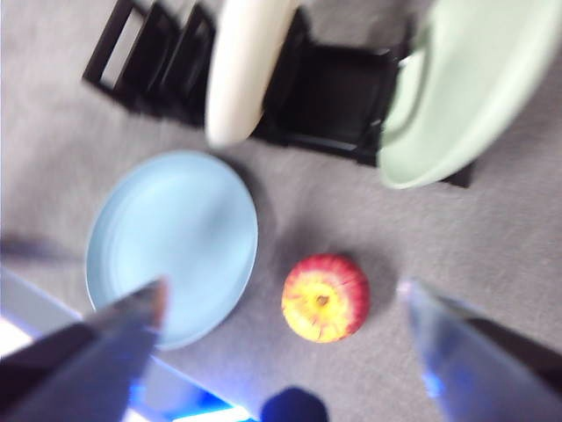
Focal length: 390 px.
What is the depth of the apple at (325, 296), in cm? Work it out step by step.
Actual span ≈ 6.6 cm
Endpoints: (325, 254), (325, 342)
Apparent span = 342 - 254 = 88 px
Distance = focal length * actual span / apparent span = 390 * 6.6 / 88 = 29.2 cm
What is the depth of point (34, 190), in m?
0.520
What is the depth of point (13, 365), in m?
0.056
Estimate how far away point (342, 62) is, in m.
0.409
